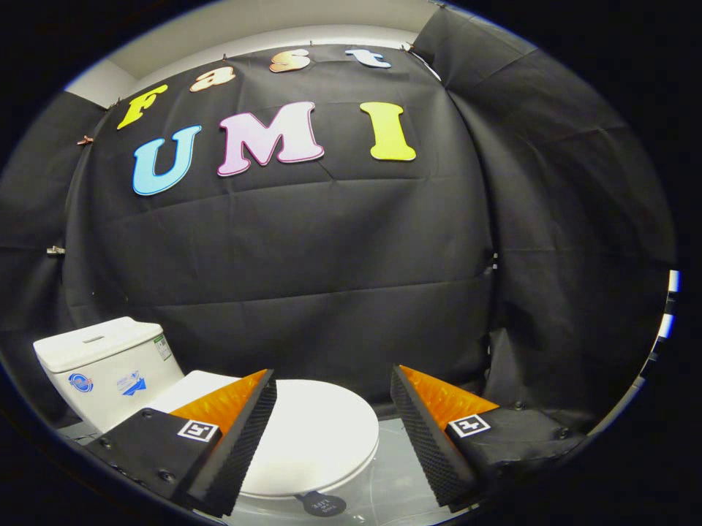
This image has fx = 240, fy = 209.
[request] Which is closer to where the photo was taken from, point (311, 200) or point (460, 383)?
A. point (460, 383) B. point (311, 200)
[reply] B. point (311, 200)
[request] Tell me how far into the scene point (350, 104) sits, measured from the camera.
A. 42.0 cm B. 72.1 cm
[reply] B. 72.1 cm
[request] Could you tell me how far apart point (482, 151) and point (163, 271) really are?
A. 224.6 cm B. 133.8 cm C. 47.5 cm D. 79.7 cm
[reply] B. 133.8 cm
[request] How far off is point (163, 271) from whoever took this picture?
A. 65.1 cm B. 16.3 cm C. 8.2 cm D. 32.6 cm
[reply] A. 65.1 cm
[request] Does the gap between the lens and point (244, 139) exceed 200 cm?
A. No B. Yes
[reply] A. No
